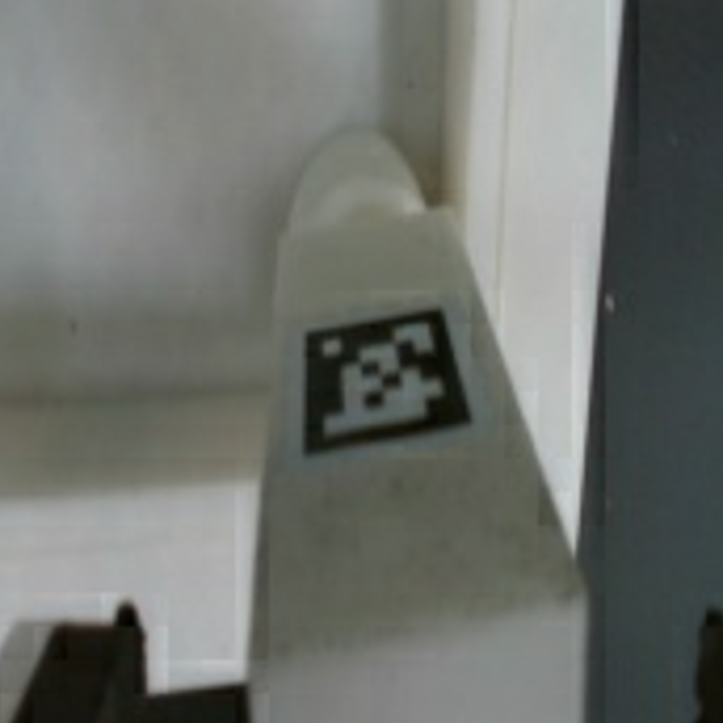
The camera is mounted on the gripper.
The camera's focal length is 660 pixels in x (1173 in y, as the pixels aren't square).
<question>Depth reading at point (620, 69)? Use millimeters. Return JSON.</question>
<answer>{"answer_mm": 151}</answer>
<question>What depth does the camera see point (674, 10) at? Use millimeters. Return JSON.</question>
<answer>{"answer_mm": 149}</answer>
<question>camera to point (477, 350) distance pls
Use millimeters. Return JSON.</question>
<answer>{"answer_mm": 86}</answer>
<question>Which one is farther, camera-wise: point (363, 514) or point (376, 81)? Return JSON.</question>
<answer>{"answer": "point (376, 81)"}</answer>
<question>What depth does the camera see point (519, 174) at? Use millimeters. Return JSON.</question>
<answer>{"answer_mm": 124}</answer>
